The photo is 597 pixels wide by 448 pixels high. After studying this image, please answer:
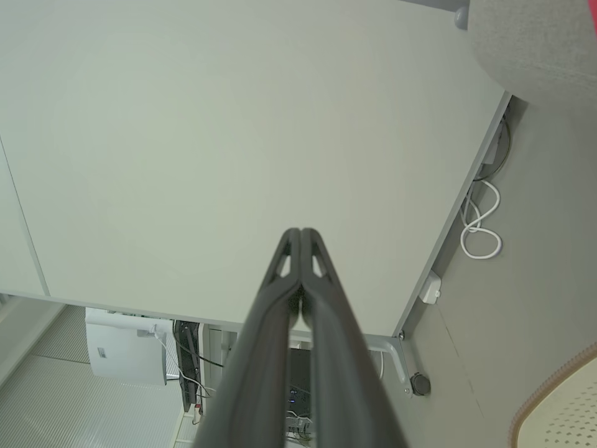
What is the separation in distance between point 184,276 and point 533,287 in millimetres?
886

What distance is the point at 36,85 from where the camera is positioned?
0.64 meters

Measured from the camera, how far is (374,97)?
651 mm

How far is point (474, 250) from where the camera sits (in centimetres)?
79.8

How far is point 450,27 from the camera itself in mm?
579

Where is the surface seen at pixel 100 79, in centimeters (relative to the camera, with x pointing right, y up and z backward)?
(-42.3, 30.9, -63.7)

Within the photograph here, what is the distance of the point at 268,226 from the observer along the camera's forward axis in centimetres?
83.0

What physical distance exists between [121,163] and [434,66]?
745mm

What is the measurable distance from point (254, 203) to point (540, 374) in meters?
0.71

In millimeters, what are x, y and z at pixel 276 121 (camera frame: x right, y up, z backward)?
(-51, 231, -683)

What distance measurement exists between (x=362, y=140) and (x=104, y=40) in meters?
0.58

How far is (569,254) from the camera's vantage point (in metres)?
0.53

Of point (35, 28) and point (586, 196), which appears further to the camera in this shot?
point (35, 28)

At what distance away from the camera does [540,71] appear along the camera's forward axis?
0.774ft

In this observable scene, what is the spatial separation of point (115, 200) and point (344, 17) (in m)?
0.69

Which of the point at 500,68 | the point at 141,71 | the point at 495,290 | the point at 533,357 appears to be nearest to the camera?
the point at 500,68

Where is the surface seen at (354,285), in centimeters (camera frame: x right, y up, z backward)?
(17.2, -18.8, -93.7)

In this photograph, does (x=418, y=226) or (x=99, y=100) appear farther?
(x=418, y=226)

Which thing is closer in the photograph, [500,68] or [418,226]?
[500,68]

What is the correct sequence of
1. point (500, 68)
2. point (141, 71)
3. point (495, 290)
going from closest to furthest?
point (500, 68)
point (141, 71)
point (495, 290)

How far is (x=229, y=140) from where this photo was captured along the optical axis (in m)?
0.71

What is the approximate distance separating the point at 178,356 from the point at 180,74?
3.327 ft

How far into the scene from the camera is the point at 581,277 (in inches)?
19.61
